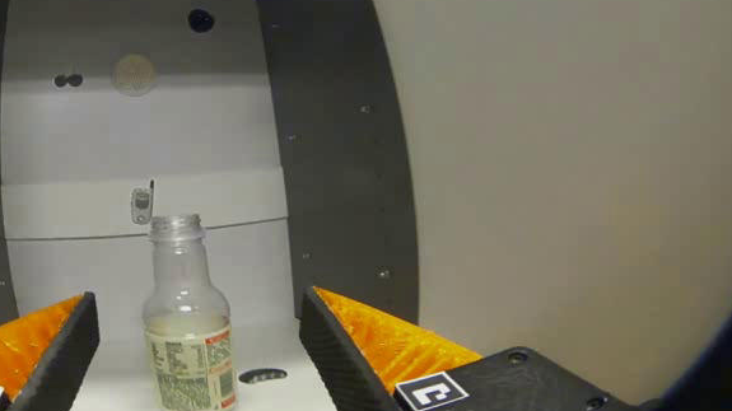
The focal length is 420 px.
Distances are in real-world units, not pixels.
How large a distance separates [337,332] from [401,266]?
0.19 metres

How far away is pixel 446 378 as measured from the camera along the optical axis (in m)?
0.10

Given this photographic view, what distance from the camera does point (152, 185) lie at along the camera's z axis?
0.41 metres

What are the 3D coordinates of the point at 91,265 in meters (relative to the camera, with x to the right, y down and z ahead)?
(-0.292, 0.092, 0.377)

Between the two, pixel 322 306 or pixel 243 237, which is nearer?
pixel 322 306

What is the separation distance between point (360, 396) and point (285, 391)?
0.27 metres

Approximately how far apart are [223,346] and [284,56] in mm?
355

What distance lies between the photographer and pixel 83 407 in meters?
0.26

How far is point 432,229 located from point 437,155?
0.06m

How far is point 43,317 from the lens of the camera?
104 mm

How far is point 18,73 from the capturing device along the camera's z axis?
307mm

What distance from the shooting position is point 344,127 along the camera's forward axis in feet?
1.17

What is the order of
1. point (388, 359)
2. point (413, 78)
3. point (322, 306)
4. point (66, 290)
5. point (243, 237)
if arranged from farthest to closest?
point (243, 237)
point (66, 290)
point (413, 78)
point (322, 306)
point (388, 359)

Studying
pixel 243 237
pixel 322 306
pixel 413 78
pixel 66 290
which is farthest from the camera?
pixel 243 237

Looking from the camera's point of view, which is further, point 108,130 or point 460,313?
point 108,130

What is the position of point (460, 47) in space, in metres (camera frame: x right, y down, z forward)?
(0.063, -0.100, 0.227)

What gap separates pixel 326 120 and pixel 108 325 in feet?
1.18

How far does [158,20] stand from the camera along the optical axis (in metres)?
0.40

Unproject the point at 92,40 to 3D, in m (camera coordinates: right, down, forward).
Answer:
(-0.310, -0.214, 0.355)

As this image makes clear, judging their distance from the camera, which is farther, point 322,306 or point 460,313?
point 460,313

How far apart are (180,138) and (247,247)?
0.561 ft

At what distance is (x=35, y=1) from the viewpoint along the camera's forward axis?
0.31 m

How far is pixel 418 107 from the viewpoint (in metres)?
0.27
